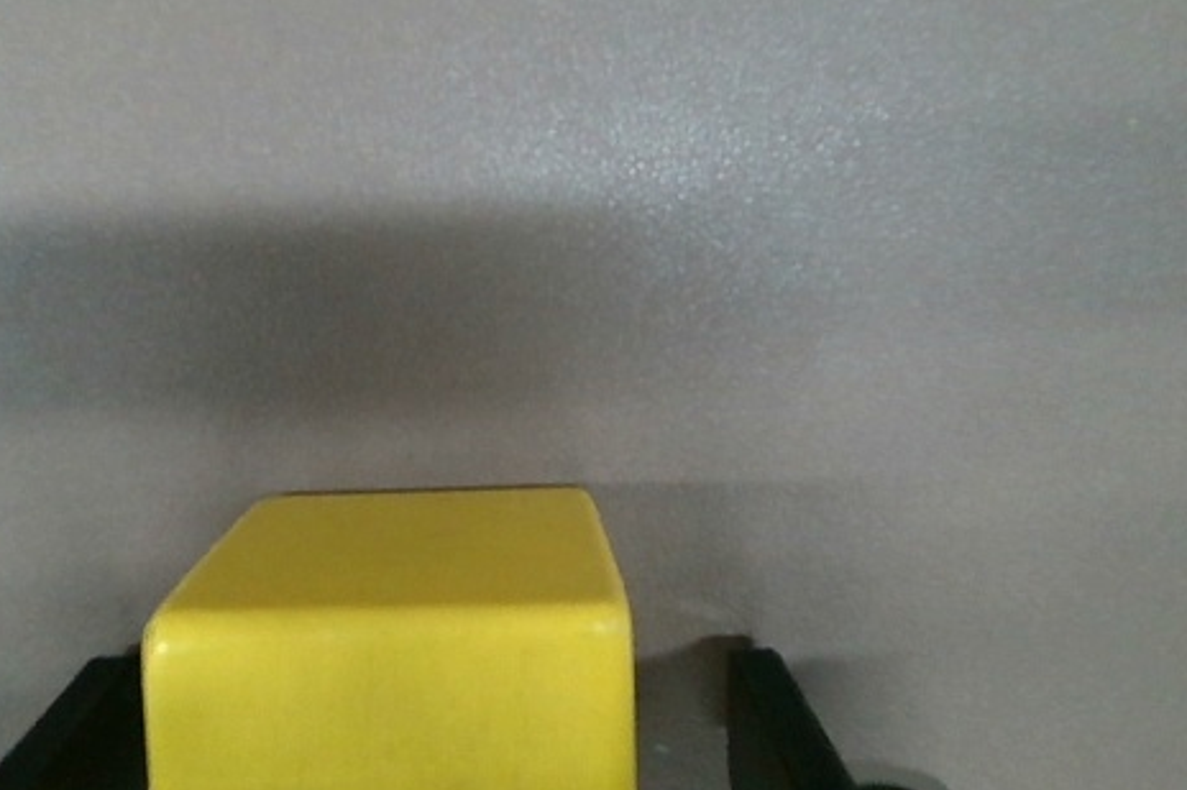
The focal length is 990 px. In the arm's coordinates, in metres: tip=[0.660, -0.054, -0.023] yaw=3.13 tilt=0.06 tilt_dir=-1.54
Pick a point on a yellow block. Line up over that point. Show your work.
Yellow block: at (390, 701)
Spot straight below the gripper: (437, 670)
Offset right in the image ≈ 0.000 m
Offset up in the image ≈ 0.023 m (as if seen from straight overhead; perspective puts the point's pixel below the landing spot)
Image right, in the arm's axes = (cos(yaw), sin(yaw)) = (cos(3.13), sin(3.13)) = (-1.000, 0.012)
Image up, in the arm's axes = (-sin(yaw), cos(yaw)) = (-0.012, -1.000)
Move = offset right × image right + offset up × image up = 0.000 × (-1.000, 0.012) + 0.023 × (-0.012, -1.000) = (0.000, -0.023) m
Goal = tip + move = (0.660, -0.054) + (0.000, -0.023) = (0.660, -0.077) m
Length of the move = √(0.000² + (-0.023)²) = 0.023 m
Lined up to begin with (within 0.02 m)? 0.023 ≥ 0.02, so no
